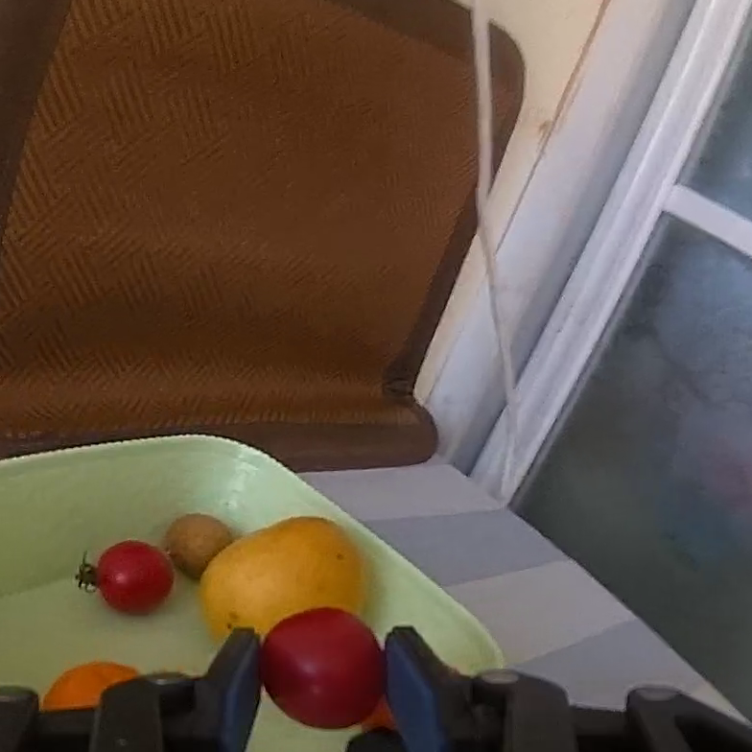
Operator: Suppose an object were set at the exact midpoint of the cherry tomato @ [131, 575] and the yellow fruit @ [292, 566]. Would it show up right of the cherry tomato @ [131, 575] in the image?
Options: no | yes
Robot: yes
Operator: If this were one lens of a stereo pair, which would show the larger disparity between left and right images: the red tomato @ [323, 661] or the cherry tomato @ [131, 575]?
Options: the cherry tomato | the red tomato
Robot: the red tomato
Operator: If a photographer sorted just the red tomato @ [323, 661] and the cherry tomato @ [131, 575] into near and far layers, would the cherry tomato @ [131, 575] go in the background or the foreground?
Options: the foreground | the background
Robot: the background
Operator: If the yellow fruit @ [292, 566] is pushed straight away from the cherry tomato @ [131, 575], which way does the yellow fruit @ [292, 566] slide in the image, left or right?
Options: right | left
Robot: right
